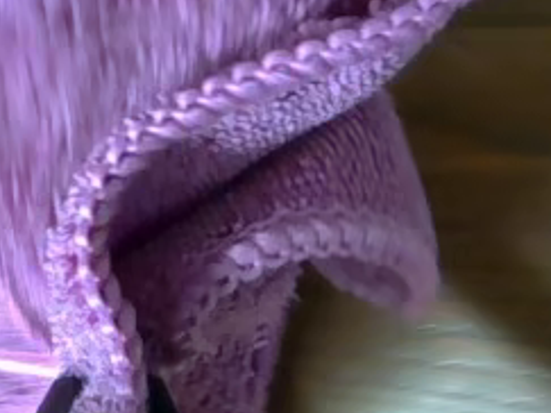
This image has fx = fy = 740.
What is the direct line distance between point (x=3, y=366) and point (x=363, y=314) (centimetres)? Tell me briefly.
About 7.9 centimetres apart.
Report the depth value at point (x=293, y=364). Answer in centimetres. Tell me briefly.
I'd say 14.2 centimetres.
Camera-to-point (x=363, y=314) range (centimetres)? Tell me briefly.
Estimated at 13.5 centimetres.
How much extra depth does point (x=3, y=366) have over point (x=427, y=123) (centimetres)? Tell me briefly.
Roughly 2.7 centimetres farther from the camera.
